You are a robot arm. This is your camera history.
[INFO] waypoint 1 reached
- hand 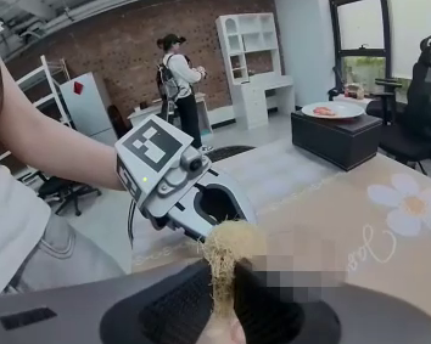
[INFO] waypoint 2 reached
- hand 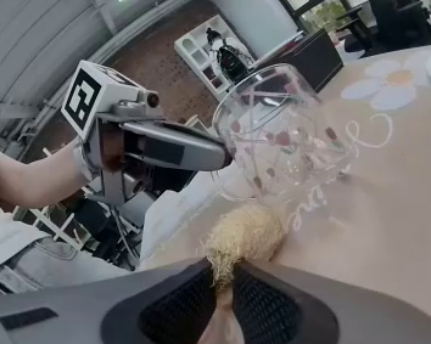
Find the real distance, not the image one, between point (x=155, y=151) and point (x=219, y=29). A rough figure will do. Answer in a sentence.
Measured in 3D, the distance from point (x=155, y=151) to point (x=219, y=29) is 360 cm.
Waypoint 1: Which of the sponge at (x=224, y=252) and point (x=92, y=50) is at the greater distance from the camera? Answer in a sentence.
Of the two, the sponge at (x=224, y=252) and point (x=92, y=50), the farther is point (x=92, y=50).
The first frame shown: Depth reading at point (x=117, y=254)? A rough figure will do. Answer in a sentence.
The distance from the camera to point (x=117, y=254) comes out to 130 cm.
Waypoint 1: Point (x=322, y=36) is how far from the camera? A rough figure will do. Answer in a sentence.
The camera depth at point (x=322, y=36) is 210 cm.
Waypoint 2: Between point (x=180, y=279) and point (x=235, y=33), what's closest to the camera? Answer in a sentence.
Weighing point (x=180, y=279) against point (x=235, y=33) for camera distance, the nearer is point (x=180, y=279).
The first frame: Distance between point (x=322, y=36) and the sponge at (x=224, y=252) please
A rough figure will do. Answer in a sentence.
In the real scene, point (x=322, y=36) and the sponge at (x=224, y=252) are separated by 326 cm, point to point.
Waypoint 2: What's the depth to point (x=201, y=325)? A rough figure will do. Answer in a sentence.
Point (x=201, y=325) has a depth from the camera of 9 cm.
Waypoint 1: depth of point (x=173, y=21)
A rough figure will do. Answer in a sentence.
From the look of it, point (x=173, y=21) is 240 cm from the camera.
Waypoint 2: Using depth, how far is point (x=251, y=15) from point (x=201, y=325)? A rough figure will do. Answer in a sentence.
distance from point (x=251, y=15) to point (x=201, y=325) is roughly 361 cm
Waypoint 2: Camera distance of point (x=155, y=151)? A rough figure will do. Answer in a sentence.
Point (x=155, y=151) sits 16 cm from the camera.
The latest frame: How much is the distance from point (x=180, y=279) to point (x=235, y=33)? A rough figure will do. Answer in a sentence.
From point (x=180, y=279) to point (x=235, y=33) it is 397 cm.
